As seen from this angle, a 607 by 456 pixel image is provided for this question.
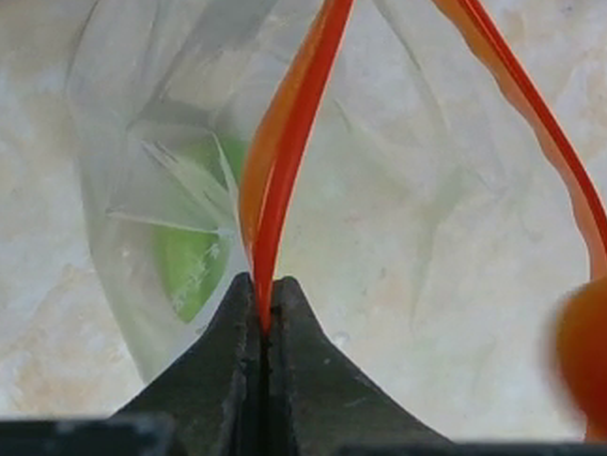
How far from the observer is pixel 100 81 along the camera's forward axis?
1.164ft

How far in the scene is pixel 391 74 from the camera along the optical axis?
397mm

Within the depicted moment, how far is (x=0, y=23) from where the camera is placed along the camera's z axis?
34.8cm

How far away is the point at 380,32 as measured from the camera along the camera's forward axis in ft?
1.287

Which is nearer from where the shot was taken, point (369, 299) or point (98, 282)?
point (98, 282)

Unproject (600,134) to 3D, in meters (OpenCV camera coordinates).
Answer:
(0.171, -0.055, 0.430)

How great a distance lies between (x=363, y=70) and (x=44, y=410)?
0.810 ft

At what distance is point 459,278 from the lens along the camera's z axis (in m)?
0.423

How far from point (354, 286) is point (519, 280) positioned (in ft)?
0.325

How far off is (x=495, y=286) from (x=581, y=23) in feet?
0.514

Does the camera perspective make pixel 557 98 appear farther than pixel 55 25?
Yes

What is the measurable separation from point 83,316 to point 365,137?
0.177 m

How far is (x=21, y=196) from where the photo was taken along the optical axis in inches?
14.29

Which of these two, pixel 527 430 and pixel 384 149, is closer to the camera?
pixel 384 149

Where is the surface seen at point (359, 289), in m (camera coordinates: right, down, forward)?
(0.031, 0.034, 0.410)

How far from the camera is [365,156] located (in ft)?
1.313

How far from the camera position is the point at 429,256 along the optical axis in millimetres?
417

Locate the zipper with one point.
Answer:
[312, 68]
